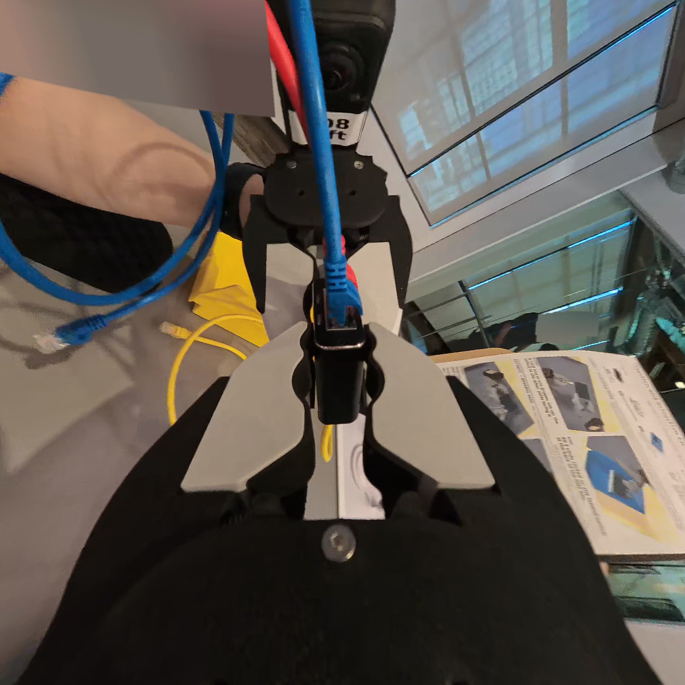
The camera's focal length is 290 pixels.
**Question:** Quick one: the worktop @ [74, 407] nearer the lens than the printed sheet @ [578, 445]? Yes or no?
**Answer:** yes

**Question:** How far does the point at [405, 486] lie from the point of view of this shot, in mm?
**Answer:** around 68 mm

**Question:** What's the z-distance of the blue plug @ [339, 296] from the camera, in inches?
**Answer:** around 4.5 in

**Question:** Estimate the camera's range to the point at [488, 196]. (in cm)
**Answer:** around 312.9 cm

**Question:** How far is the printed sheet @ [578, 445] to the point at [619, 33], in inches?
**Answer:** around 134.7 in

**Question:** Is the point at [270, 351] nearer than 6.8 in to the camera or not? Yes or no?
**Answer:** yes

